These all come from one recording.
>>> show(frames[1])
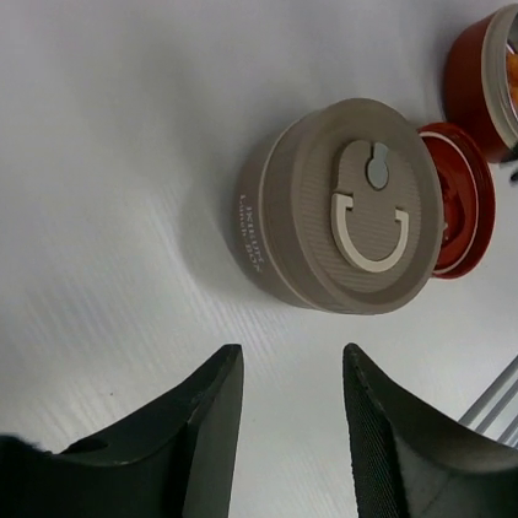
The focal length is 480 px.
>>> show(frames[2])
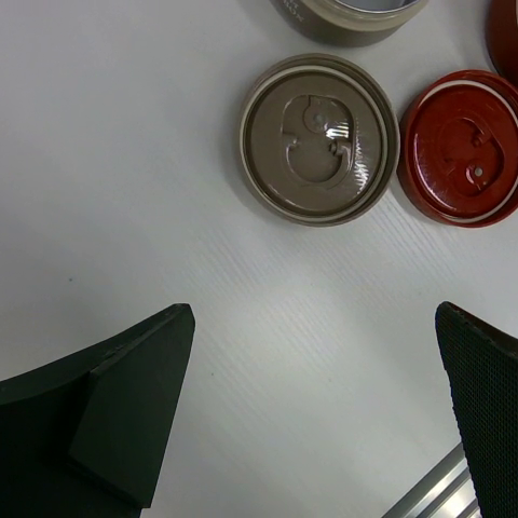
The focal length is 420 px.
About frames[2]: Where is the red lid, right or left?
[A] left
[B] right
B
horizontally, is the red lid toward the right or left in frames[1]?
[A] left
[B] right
B
